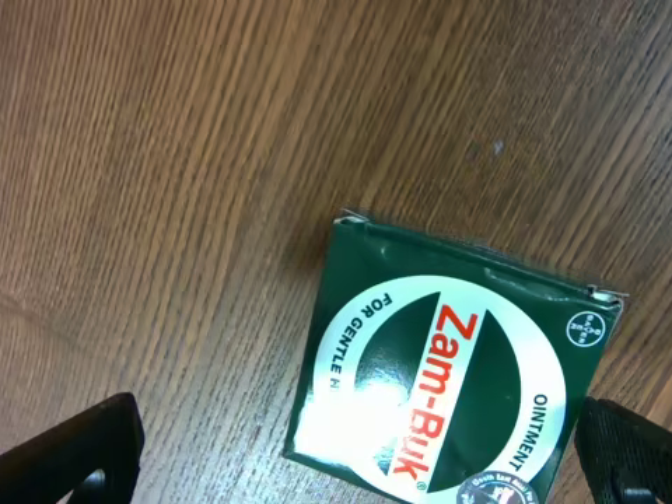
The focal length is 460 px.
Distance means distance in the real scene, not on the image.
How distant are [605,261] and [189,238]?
117 millimetres

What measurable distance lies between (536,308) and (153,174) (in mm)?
116

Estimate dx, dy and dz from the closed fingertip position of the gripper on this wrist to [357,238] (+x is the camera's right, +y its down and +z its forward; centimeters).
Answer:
(-0.2, -3.7, 0.5)

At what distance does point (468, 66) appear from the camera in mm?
111

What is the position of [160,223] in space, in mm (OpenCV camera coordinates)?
(-54, -9, 146)

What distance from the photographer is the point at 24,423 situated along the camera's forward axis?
0.583ft

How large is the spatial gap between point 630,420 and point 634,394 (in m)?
0.043

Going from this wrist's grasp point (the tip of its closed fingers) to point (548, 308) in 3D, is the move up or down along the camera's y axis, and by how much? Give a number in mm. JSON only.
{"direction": "up", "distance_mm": 23}

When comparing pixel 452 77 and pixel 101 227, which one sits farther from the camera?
pixel 101 227

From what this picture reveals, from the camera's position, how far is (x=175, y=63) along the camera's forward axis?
136mm

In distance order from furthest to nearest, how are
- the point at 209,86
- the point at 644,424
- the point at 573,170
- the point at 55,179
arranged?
the point at 55,179 > the point at 209,86 > the point at 573,170 > the point at 644,424

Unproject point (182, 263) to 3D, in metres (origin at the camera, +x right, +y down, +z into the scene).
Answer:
(-0.047, 0.004, 0.145)

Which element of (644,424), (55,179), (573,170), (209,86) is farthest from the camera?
(55,179)

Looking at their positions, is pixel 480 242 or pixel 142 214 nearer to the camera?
pixel 480 242

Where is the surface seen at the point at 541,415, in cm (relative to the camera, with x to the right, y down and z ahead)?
(4.4, 3.5, 9.3)

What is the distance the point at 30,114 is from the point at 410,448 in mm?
157

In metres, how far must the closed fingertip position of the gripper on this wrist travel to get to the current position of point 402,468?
0.021

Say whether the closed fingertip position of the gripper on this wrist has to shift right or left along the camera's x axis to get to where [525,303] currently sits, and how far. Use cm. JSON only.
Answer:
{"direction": "right", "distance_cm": 3.2}

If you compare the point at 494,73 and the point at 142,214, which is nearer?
the point at 494,73

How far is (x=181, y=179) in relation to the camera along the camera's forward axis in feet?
0.463

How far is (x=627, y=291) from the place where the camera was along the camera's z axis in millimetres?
107

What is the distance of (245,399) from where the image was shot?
0.478 feet

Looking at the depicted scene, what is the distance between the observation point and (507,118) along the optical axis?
11.0 cm

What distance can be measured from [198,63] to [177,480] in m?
0.136

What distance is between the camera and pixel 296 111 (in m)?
0.127

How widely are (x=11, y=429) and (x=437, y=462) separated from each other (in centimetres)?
16.6

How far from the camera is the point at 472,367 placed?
95 mm
